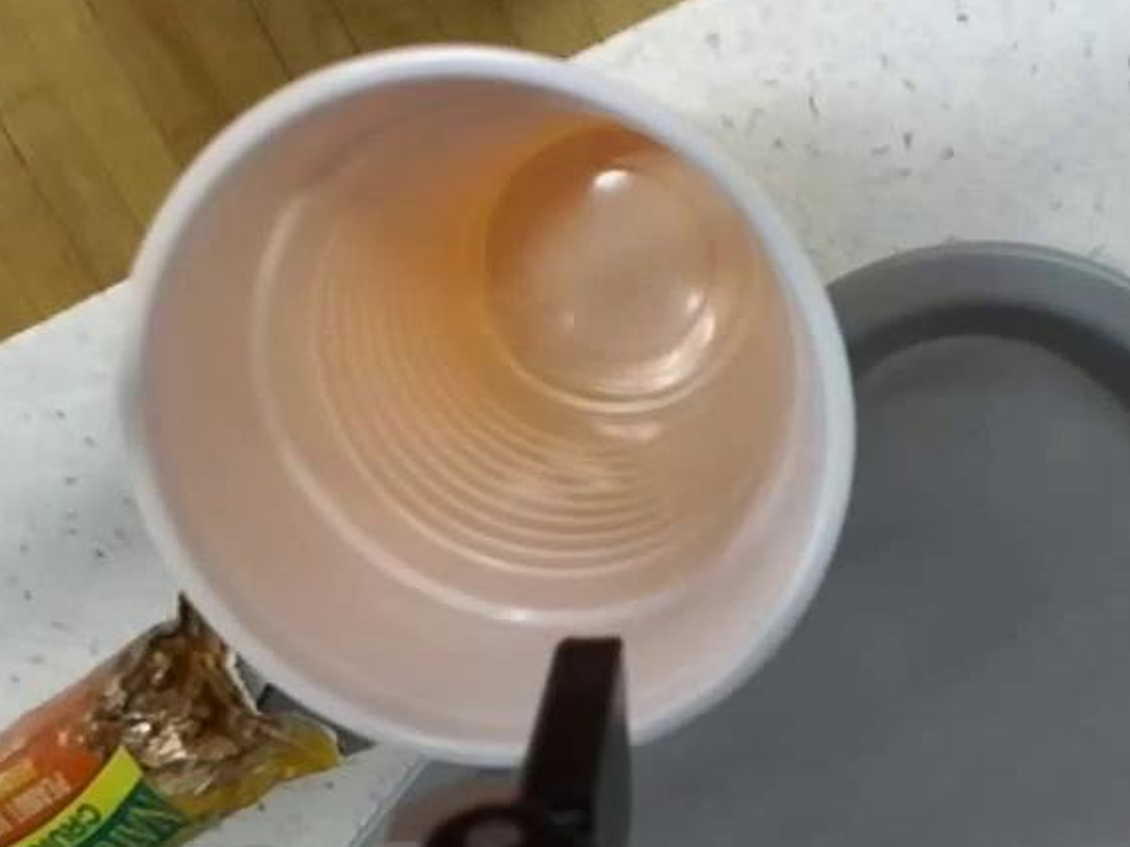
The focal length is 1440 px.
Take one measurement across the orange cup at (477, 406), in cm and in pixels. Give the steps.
Actual size ≈ 9.1 cm
Endpoints: (156, 214), (806, 604)
Size in the image = √((806 - 156)² + (604 - 214)²) = 758 px
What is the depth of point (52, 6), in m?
1.15
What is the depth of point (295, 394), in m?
0.21
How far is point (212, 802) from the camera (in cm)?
31.2
